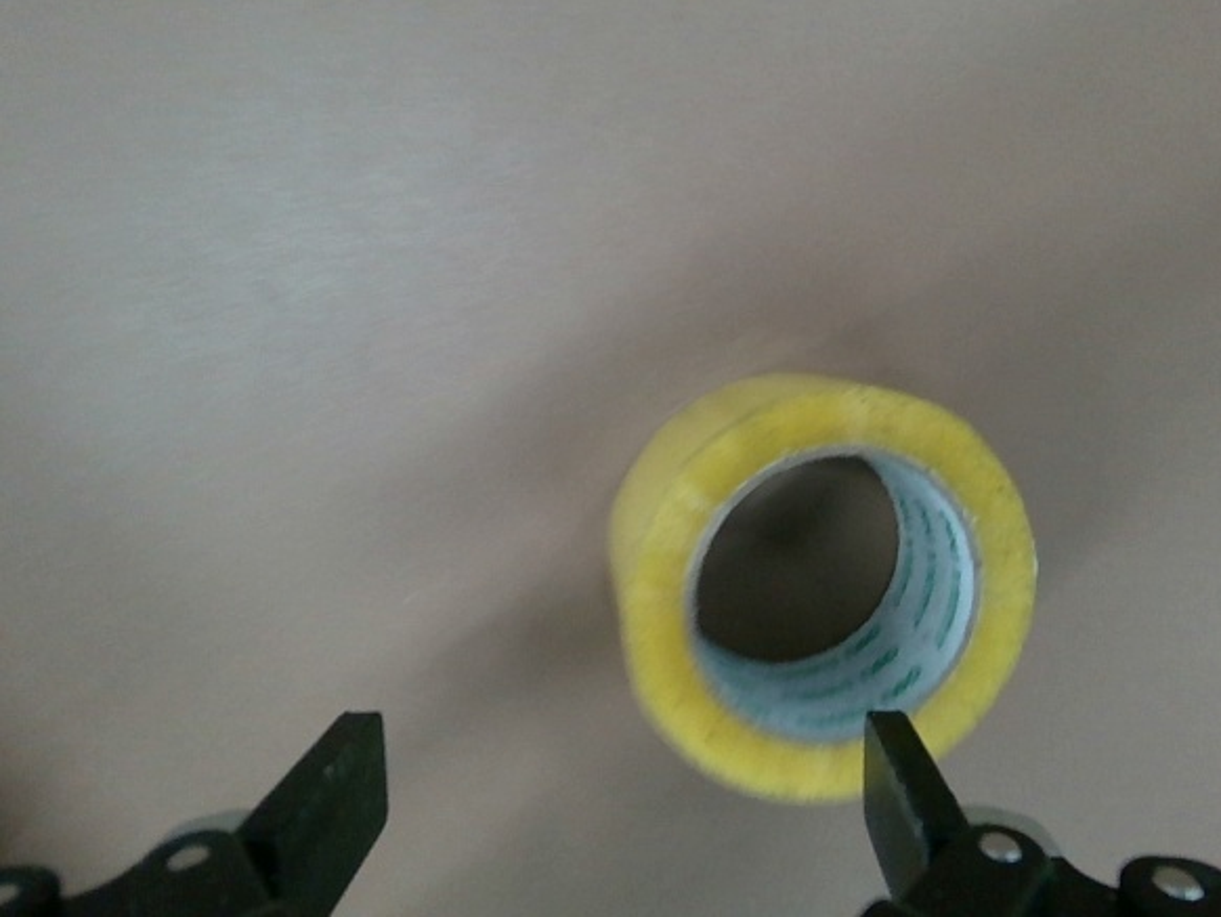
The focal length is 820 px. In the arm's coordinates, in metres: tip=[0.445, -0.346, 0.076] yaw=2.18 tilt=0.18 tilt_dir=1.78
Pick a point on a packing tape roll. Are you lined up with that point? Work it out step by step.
Packing tape roll: pixel (770, 729)
Spot straight below the gripper: (600, 593)
Offset right in the image ≈ 0.038 m
Offset up in the image ≈ -0.019 m
Image right, in the arm's axes = (cos(yaw), sin(yaw)) = (cos(2.18), sin(2.18)) = (-0.572, 0.820)
Image up, in the arm's axes = (-sin(yaw), cos(yaw)) = (-0.820, -0.572)
Move = offset right * image right + offset up * image up = 0.038 * (-0.572, 0.820) + (-0.019) * (-0.820, -0.572) = (-0.006, 0.042) m
New position = tip + move = (0.445, -0.346) + (-0.006, 0.042) = (0.439, -0.304) m
Length of the move = sqrt((-0.006)^2 + 0.042^2) = 0.042 m
Lined up (within 0.02 m)? 0.042 >= 0.02, so no
